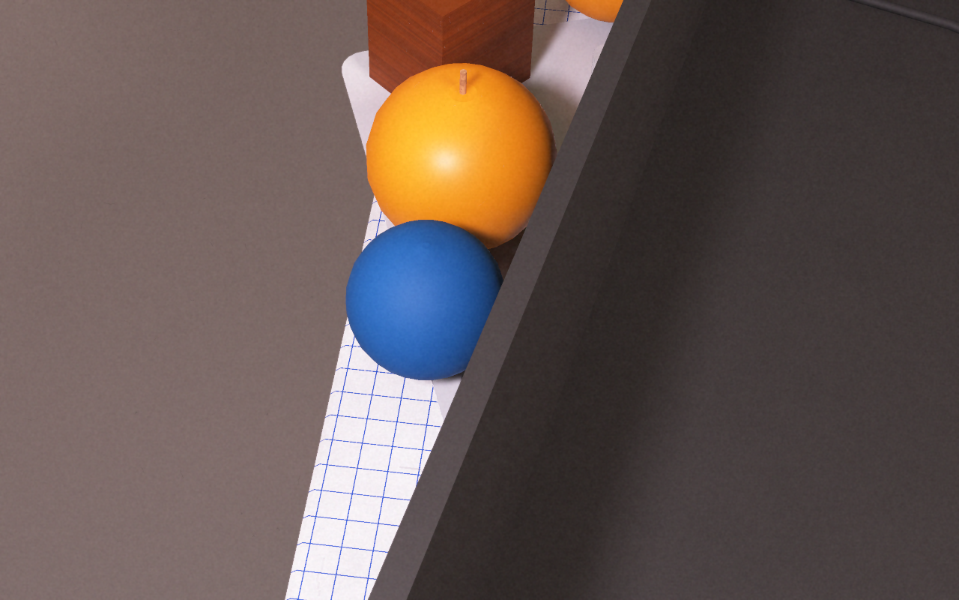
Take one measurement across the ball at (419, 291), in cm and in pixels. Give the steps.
Real span ≈ 5.6 cm
Edge pixels: (386, 369), (449, 223)
Span in pixels = √((449 − 386)² + (369 − 223)²) = 159 px
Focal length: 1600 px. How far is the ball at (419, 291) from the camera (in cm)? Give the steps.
Distance from the camera = focal length × real span ÷ span in pixels = 1600 × 5.6 ÷ 159 = 56.4 cm
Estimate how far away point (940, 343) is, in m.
0.599
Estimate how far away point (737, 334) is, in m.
0.599
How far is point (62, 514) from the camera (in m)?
1.496
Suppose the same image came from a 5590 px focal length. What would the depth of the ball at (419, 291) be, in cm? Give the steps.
Distance from the camera = focal length × real span ÷ span in pixels = 5590 × 5.6 ÷ 159 = 196.9 cm
